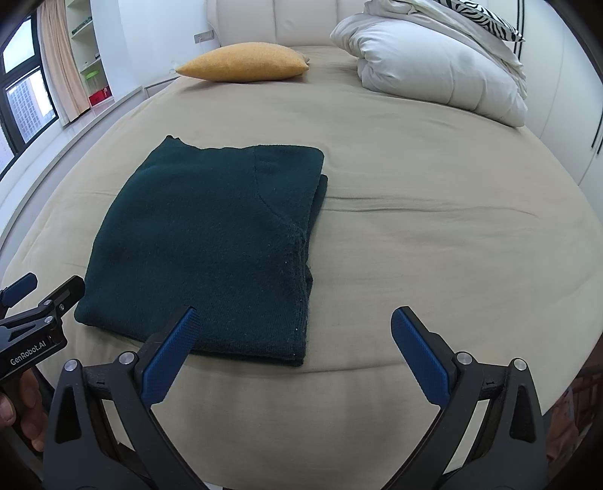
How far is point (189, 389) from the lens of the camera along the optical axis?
137 millimetres

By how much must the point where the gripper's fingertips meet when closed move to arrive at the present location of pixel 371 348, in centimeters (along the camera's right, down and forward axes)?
(5.5, 4.0, 2.3)

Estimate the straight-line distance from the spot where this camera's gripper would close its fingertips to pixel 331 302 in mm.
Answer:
54

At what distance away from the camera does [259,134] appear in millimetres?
339

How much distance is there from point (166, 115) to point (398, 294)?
62.1 centimetres

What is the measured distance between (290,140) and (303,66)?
0.371 metres

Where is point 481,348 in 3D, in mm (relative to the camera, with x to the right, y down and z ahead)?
(159, 89, 136)

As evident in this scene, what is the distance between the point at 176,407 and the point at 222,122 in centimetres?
44.0

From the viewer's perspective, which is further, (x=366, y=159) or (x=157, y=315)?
(x=366, y=159)

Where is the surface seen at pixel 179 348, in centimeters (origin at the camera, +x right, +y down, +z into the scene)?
(-5.0, 4.5, 8.5)

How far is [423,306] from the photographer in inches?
6.63

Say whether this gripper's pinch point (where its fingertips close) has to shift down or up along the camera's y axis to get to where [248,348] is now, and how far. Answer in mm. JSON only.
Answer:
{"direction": "down", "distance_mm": 34}

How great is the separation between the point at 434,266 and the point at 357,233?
82 millimetres

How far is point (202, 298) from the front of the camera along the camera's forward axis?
16.1 centimetres

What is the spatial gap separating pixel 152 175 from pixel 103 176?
25.1 centimetres

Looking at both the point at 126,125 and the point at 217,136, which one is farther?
the point at 126,125

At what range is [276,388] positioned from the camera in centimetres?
14.0

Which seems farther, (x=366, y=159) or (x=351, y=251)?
(x=366, y=159)

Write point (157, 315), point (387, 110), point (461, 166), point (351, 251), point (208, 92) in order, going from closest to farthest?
point (157, 315)
point (351, 251)
point (461, 166)
point (387, 110)
point (208, 92)

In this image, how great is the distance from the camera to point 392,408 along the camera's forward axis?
125 mm

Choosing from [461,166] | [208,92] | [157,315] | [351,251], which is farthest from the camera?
[208,92]

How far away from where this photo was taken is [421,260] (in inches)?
7.66

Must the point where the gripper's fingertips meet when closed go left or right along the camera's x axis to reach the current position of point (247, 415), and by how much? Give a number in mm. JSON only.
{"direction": "left", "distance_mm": 35}

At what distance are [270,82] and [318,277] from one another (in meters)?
0.608

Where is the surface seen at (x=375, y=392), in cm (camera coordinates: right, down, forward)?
(5.7, 10.5, 13.4)

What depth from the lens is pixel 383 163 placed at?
0.932 ft

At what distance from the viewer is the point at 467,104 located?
1.291 ft
